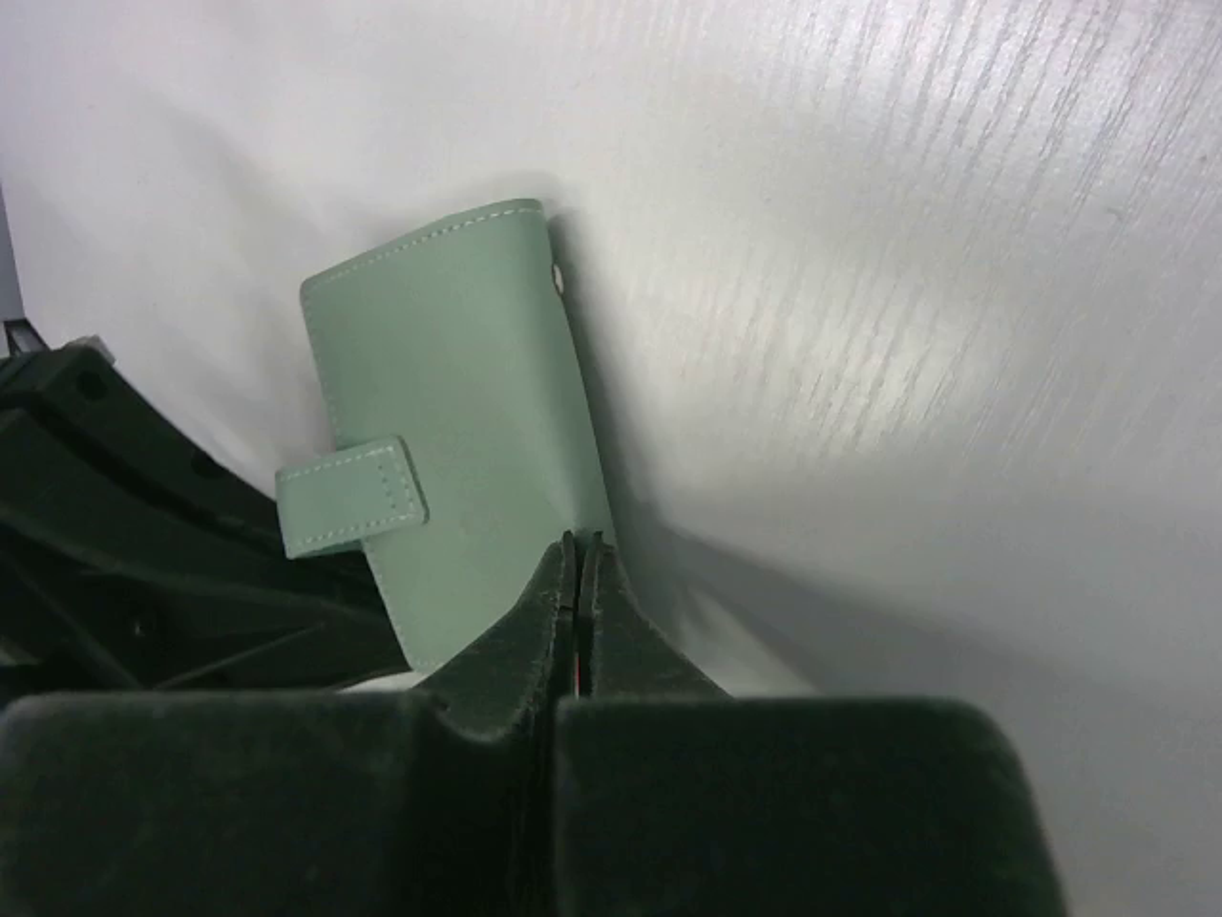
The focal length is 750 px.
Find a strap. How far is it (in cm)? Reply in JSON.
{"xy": [358, 491], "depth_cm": 17.8}
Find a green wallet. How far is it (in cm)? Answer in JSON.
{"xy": [464, 467], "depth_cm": 16.6}
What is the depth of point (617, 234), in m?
0.147
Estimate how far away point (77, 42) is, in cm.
33.3
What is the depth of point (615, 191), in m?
0.145
